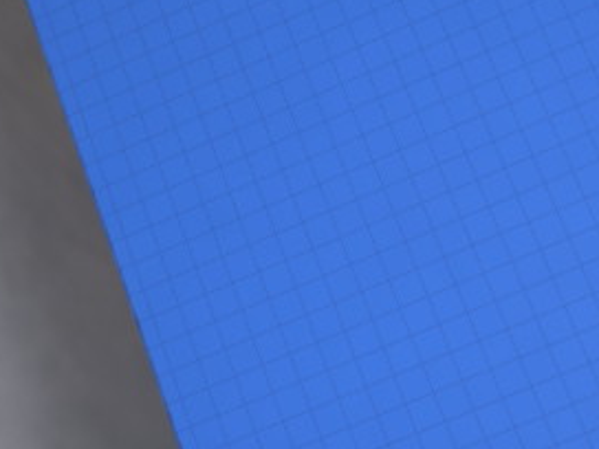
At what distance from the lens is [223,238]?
185 mm

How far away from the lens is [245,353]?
17.6cm

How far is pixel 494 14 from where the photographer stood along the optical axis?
0.176 metres

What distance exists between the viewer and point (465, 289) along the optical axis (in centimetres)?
16.2

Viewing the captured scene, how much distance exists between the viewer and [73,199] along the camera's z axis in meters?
0.515

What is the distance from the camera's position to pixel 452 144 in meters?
0.171
